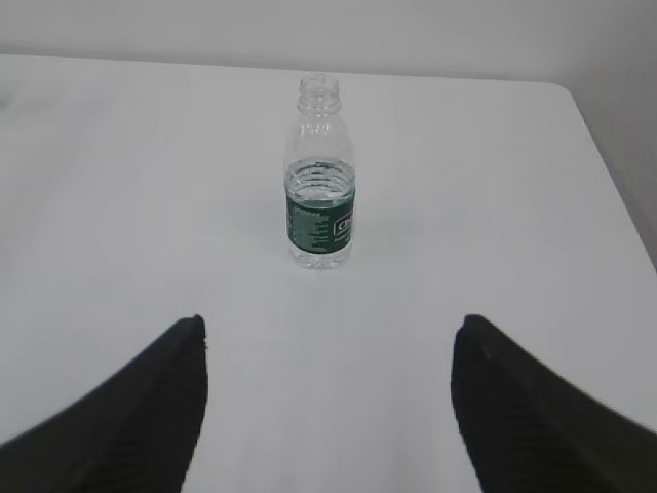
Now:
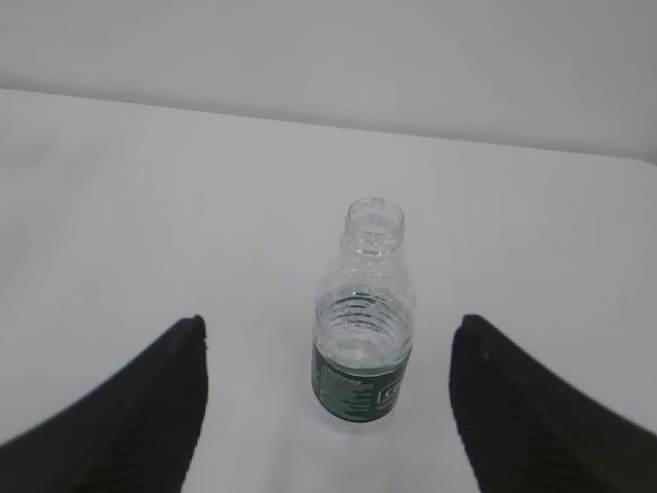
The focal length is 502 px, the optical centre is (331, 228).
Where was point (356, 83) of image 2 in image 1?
[314, 28]
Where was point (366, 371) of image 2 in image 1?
[323, 203]
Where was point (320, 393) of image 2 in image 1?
[293, 235]
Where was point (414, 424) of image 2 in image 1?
[363, 260]
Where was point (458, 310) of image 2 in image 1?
[398, 191]
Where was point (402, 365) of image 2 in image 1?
[350, 200]
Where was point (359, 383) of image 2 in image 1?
[319, 215]
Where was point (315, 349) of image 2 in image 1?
[287, 197]
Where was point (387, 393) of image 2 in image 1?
[340, 226]
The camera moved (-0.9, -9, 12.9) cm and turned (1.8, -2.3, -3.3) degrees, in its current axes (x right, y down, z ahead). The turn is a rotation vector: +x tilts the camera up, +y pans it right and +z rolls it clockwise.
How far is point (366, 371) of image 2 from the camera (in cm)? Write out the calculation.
In image 1: (323, 203)
Lens distortion: small
Corrected for the turn = (323, 203) rotated by (-1.8, 2.3, 3.3) degrees = (344, 219)
Disparity in y = 219 - 371 = -152 px
Pixels from centre = 219 - 228 = -9 px
Depth = (focal length · move down - pixels from centre · move ahead) / disparity = (502 · (-9) - (-9) · 12.9) / (-152) = (-4518 - (-116.1)) / (-152) = -4401.9 / (-152) = 29.0 cm
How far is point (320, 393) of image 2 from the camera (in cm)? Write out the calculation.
In image 1: (293, 235)
Lens distortion: small
Corrected for the turn = (293, 235) rotated by (-1.8, 2.3, 3.3) degrees = (312, 249)
Disparity in y = 249 - 393 = -144 px
Pixels from centre = 249 - 228 = 21 px
Depth = (focal length · move down - pixels from centre · move ahead) / disparity = (502 · (-9) - 21 · 12.9) / (-144) = (-4518 - 270.9) / (-144) = -4788.9 / (-144) = 33.3 cm
